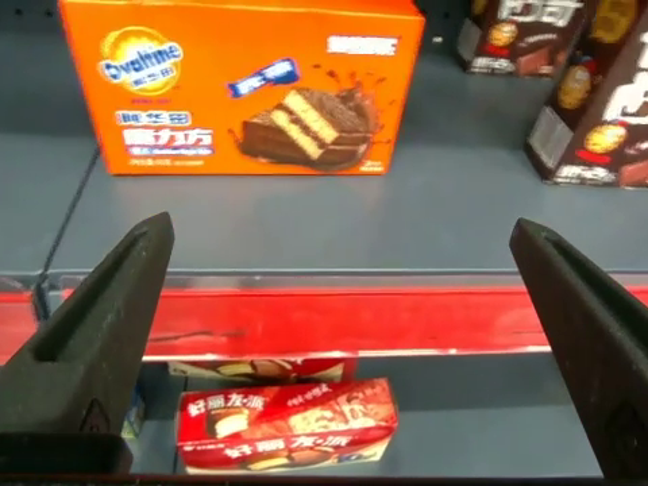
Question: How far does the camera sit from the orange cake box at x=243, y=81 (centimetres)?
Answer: 23.5

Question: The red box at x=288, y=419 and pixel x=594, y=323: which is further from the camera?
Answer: red box at x=288, y=419

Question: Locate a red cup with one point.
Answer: can't see any red cup

